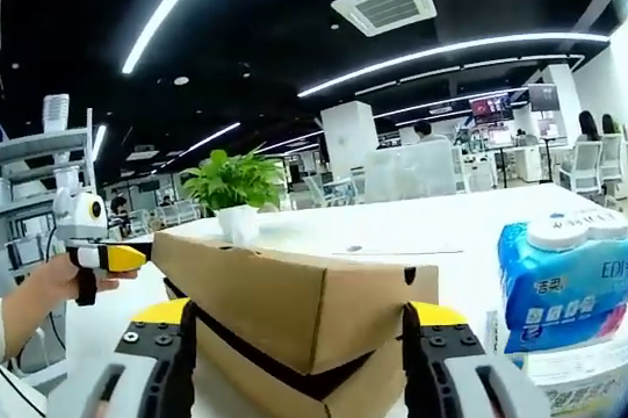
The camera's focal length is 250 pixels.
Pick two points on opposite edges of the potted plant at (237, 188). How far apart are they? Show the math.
Real size ≈ 26.8 cm
Opposite edges: (213, 210), (271, 161)
Size in pixels = √((271 - 213)² + (210 - 161)²) = 76 px
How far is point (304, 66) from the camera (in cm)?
347.3
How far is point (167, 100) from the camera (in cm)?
344.0
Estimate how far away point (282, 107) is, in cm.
488.6
